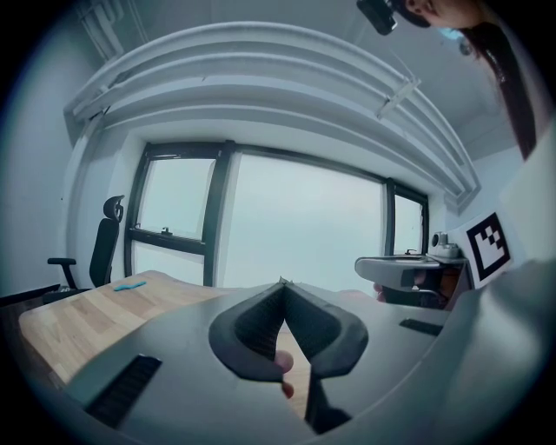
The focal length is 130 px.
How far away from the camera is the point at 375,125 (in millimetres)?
804

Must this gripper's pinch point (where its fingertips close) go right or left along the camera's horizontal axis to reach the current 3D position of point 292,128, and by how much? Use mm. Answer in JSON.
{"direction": "right", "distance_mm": 73}

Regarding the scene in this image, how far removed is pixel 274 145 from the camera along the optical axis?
1020 mm

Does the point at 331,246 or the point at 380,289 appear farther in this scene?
the point at 331,246

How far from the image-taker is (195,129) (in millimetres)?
792

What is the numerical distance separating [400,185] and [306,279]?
60.35 inches

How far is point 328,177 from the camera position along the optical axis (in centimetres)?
115.5

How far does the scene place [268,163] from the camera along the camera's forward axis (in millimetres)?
1095

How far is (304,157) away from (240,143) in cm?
57.8

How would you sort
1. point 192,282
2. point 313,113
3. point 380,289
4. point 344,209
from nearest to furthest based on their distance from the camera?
point 380,289
point 313,113
point 192,282
point 344,209

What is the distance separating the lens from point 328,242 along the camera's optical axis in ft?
3.645

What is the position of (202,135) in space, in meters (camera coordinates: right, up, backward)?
(-0.643, 0.711, -0.880)

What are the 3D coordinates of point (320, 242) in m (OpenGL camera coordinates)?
(0.343, -0.192, -1.100)

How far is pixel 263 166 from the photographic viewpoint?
108.8 centimetres

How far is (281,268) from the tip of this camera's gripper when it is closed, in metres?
0.997

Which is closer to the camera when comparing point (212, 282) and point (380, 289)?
point (380, 289)

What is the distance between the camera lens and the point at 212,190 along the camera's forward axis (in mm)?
929

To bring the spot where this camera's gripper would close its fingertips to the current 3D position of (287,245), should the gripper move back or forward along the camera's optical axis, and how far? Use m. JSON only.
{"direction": "forward", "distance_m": 0.954}

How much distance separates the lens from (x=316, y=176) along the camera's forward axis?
1.139 m

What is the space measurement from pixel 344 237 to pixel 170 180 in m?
1.666

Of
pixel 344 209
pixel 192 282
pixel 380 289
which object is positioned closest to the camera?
pixel 380 289

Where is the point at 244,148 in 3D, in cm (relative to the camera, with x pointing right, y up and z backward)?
(-31.0, 62.8, -102.8)

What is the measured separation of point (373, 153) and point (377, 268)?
1157 mm

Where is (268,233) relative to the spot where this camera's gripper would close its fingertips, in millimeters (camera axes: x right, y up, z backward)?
(-102, -49, -944)

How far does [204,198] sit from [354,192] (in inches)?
53.71

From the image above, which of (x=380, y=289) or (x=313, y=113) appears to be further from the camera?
(x=313, y=113)

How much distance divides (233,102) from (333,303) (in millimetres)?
1205
